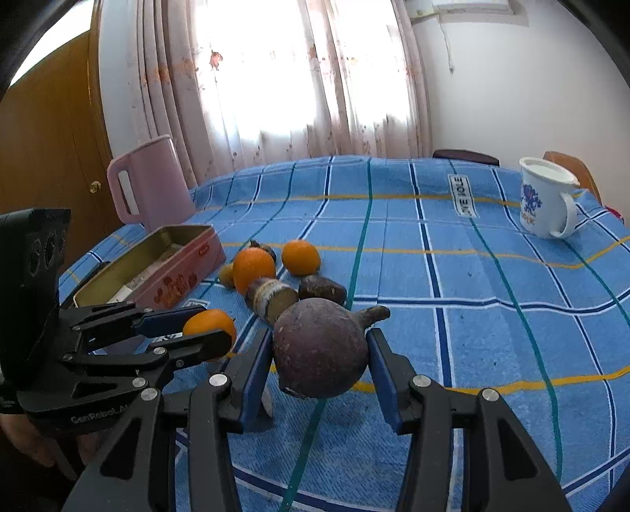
In this image, the depth of the spot at column 244, row 152 is roughly 109.2 cm.
The spot at column 422, row 338 lies at roughly 15.4 cm from the camera.
Looking at the spot at column 340, row 332 and the spot at column 185, row 274, what sits nearer the lens is the spot at column 340, row 332.
